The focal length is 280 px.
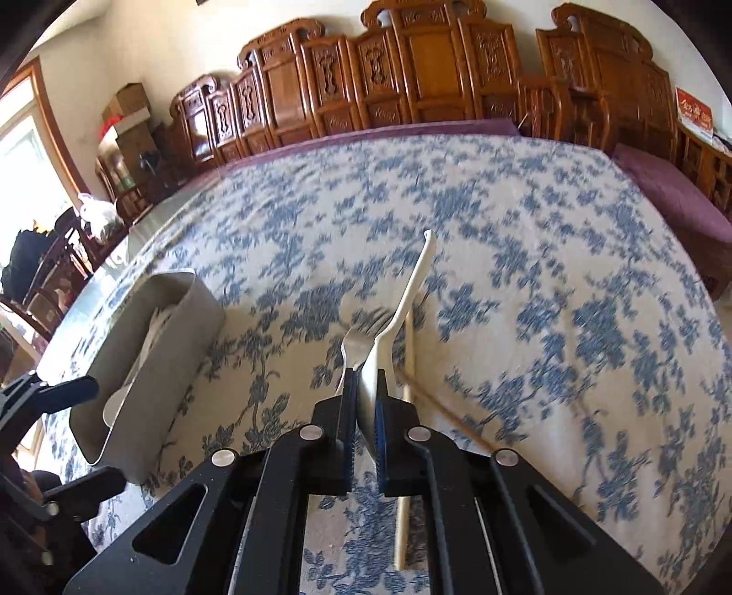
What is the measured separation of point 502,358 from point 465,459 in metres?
0.113

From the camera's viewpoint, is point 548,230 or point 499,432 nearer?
point 499,432

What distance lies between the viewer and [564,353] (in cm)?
15.4

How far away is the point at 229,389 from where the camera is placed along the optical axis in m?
0.201

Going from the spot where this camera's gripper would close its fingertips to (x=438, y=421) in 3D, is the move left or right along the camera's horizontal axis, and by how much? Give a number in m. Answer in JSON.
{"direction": "right", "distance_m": 0.042}

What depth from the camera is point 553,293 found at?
187 mm

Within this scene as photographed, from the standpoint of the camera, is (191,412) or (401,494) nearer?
(401,494)

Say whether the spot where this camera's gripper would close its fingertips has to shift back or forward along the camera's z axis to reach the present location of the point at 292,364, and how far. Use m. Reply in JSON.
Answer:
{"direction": "forward", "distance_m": 0.075}

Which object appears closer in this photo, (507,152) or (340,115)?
(507,152)

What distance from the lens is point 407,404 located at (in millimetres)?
98

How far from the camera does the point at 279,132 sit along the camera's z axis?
1.178 meters

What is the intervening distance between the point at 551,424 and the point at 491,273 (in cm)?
13.1

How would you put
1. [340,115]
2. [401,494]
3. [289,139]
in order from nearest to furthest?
[401,494] → [340,115] → [289,139]

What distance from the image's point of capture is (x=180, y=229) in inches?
19.50

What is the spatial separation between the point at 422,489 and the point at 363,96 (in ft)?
4.316

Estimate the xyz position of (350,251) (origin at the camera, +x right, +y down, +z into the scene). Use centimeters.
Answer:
(-1.4, -5.8, 27.7)

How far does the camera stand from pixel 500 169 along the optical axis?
1.099ft

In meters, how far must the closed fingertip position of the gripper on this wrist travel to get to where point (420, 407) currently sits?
0.051

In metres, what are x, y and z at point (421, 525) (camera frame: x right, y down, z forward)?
(0.030, 0.114, 0.115)

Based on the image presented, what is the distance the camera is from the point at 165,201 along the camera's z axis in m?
0.806

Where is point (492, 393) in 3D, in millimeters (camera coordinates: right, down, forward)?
(78, 51, 154)

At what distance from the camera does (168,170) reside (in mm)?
1423

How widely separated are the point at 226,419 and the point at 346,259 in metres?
0.180

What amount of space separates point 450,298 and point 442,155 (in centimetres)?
31.4

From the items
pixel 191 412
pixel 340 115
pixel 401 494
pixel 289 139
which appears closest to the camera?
pixel 401 494

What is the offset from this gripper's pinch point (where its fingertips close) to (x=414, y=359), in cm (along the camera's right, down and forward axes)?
(3.2, -0.3, 5.4)

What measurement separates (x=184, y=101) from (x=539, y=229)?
6.750 ft
